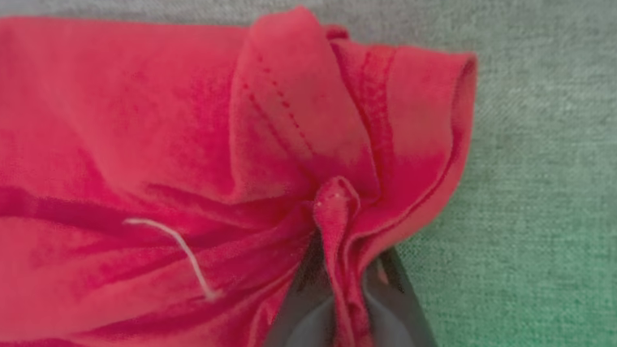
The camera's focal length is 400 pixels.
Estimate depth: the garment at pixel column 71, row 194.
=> It's about 110 mm away.
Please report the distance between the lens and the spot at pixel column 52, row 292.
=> That's 110 mm.
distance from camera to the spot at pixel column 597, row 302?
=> It's roughly 80 mm from the lens.
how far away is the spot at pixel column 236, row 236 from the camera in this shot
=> Close to 99 mm.
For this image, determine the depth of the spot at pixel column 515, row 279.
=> Somewhere near 86 mm.
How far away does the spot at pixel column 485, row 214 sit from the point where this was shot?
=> Approximately 87 mm.
